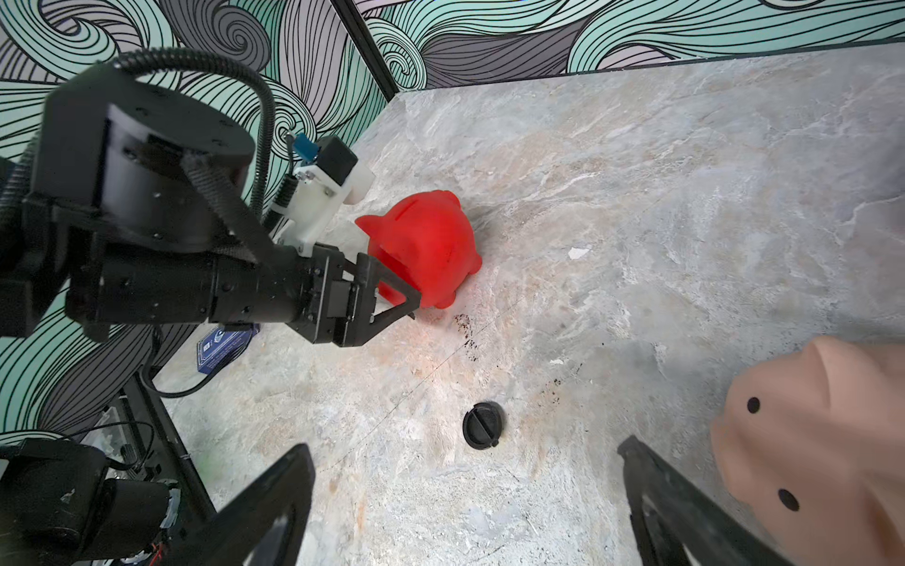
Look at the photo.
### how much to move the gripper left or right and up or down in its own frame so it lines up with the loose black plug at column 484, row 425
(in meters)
right by 0.019 meters, down by 0.140 meters

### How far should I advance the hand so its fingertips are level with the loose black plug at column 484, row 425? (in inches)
5.2 inches

